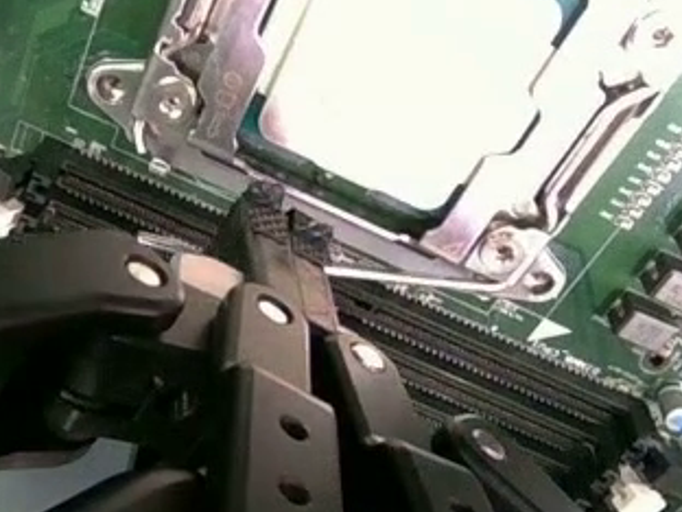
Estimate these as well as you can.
what is distance of point column 289, row 499 to the camera

8.3 centimeters

Which has the larger depth value, the thin silver locking lever at column 440, row 278 or point column 71, row 397?

the thin silver locking lever at column 440, row 278

Please give distance of point column 36, row 335 from point column 484, row 362.

12.1 centimeters

